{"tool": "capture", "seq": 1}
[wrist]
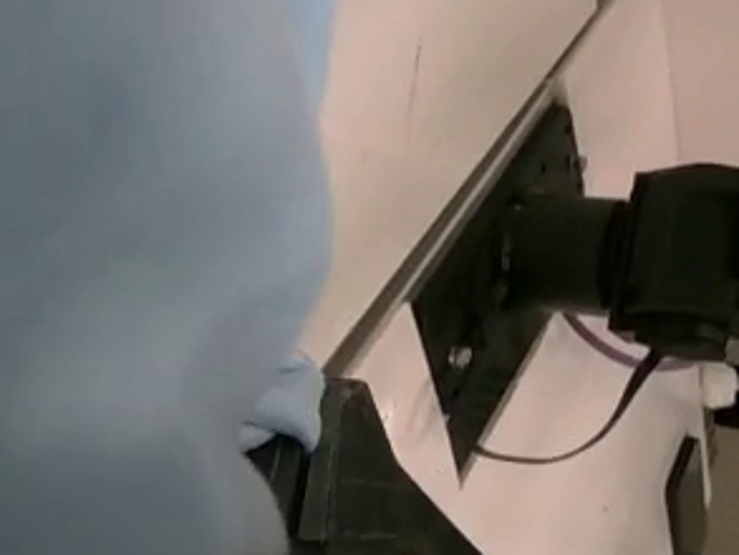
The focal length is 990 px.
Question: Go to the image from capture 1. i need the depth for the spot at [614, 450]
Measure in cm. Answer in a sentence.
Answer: The spot at [614, 450] is at a depth of 74cm.

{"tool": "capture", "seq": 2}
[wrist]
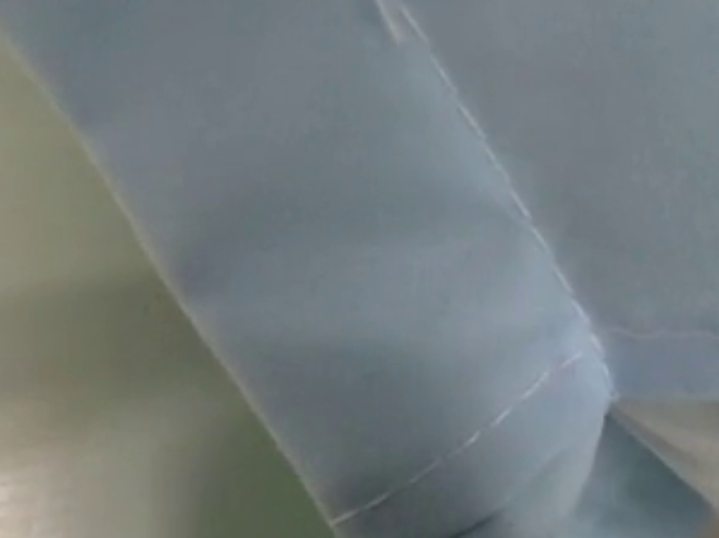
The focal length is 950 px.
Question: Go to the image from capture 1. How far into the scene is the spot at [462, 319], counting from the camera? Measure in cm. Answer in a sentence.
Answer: The spot at [462, 319] is at a depth of 49cm.

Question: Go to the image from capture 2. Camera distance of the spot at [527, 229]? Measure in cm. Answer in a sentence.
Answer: The distance from the camera to the spot at [527, 229] comes out to 10cm.

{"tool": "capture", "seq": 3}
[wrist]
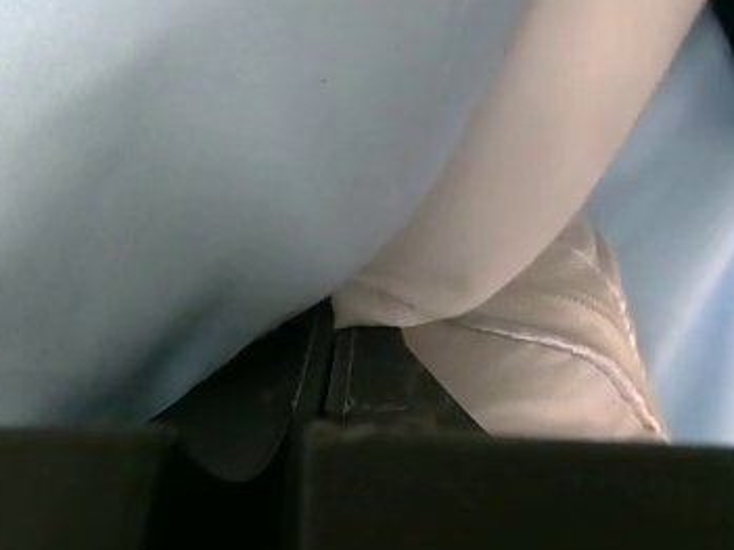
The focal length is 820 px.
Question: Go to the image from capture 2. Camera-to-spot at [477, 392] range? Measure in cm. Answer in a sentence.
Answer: The camera depth at the spot at [477, 392] is 10cm.

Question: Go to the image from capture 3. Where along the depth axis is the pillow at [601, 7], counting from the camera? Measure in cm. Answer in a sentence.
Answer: Looking through the camera, the pillow at [601, 7] is about 13cm away.

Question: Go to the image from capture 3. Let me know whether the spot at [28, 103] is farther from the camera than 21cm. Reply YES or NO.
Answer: NO

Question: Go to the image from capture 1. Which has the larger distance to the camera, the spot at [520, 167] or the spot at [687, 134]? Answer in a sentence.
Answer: Of the spot at [520, 167] and the spot at [687, 134], the one sitting further away is the spot at [687, 134].

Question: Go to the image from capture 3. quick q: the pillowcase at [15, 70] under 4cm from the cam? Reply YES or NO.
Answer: NO

